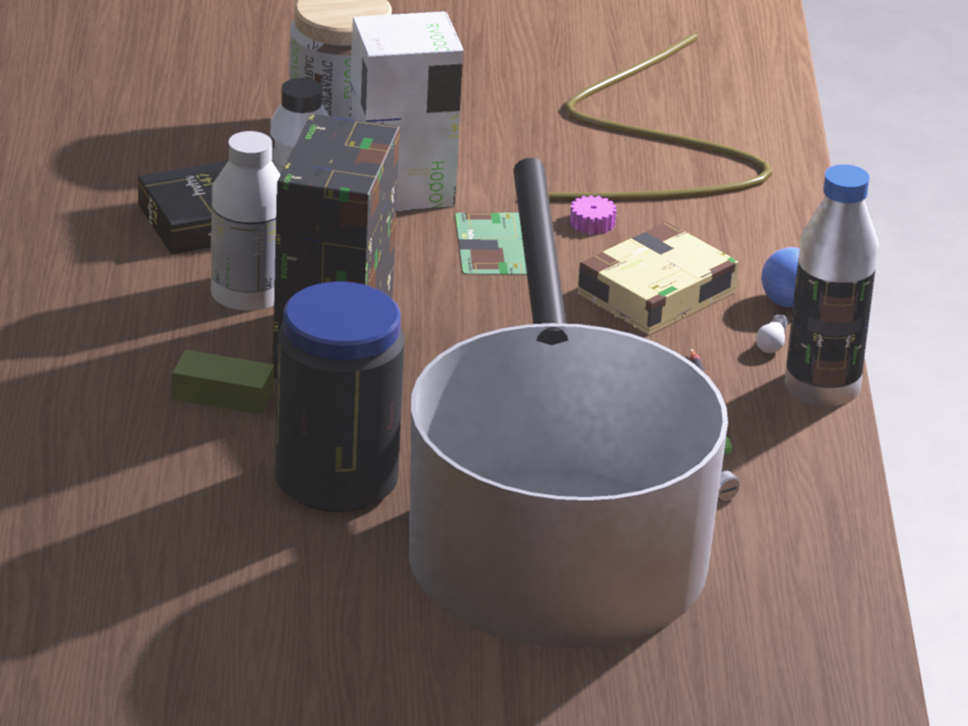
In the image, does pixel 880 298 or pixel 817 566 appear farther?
pixel 880 298

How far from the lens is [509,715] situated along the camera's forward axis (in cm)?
226.9

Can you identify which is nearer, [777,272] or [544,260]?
[544,260]

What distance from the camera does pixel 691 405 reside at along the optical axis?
2406 millimetres

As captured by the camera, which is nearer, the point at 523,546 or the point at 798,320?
the point at 523,546

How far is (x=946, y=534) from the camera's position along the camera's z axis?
3.93 metres

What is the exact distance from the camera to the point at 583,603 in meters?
2.31

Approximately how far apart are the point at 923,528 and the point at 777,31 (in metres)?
1.03

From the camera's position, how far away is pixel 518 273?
2.70m

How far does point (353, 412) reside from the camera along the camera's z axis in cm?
239.0

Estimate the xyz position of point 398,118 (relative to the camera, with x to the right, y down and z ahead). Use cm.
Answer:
(-6.3, -17.9, 272.2)

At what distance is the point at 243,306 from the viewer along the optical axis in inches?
103.87

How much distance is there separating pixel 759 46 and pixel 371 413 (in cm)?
74.1

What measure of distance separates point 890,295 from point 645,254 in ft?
5.54

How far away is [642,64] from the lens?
2964 millimetres

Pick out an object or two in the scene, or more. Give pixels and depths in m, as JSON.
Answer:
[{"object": "block", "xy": [223, 382], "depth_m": 2.523}, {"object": "box", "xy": [657, 278], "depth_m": 2.652}]

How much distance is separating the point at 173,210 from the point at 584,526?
0.55 m

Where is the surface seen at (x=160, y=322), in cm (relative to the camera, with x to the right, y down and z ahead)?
(-22.8, -2.8, 262.1)
